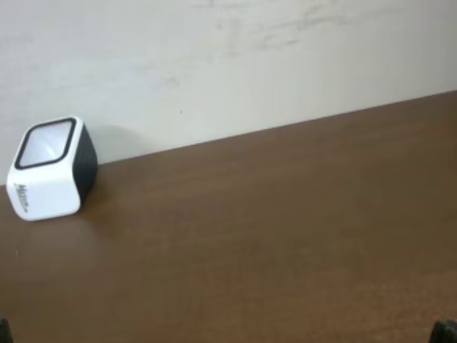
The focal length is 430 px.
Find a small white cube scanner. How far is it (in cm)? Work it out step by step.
Position in the image: (51, 178)
Endpoints: (8, 177), (96, 160)
Size in pixels = √((96 - 8)² + (177 - 160)²) = 90 px
Physical size ≈ 11.5 cm
Distance from the camera = focal length × physical size / size in pixels = 430 × 11.5 / 90 = 54.9 cm
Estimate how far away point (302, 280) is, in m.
0.342
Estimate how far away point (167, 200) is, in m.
0.509
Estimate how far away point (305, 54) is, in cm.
56.9
